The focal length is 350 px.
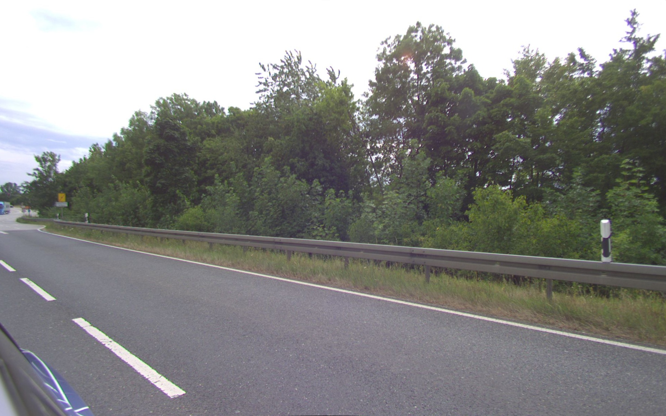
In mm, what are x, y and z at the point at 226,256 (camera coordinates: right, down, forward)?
(-3075, 1447, 10497)

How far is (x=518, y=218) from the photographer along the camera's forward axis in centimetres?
717

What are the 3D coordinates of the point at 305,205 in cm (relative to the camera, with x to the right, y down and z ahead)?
(-82, -4, 1266)

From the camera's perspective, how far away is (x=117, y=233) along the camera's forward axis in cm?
1739

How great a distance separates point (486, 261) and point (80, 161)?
218 feet

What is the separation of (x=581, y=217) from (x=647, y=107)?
6.13 m

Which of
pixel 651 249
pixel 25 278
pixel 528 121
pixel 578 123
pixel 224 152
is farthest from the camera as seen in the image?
pixel 224 152

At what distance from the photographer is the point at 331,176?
17388 millimetres

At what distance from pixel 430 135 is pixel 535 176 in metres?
6.40

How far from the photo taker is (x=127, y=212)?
21344 mm

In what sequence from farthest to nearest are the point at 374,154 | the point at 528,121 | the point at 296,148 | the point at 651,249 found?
the point at 374,154 → the point at 296,148 → the point at 528,121 → the point at 651,249

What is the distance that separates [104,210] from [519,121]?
25351 mm

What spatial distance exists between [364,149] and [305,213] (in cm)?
684

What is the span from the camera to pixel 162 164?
18.5 meters

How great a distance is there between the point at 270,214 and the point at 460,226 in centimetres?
701

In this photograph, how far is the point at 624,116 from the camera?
12.4 metres

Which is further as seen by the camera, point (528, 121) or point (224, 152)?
point (224, 152)

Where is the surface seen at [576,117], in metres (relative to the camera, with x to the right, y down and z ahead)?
(9.32, -3.26, 12.96)

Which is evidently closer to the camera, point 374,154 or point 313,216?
point 313,216

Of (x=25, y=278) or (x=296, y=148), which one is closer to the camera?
(x=25, y=278)

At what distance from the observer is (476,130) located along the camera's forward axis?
13742 mm

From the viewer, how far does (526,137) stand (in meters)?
11.9

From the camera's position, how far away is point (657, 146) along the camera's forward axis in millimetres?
11399
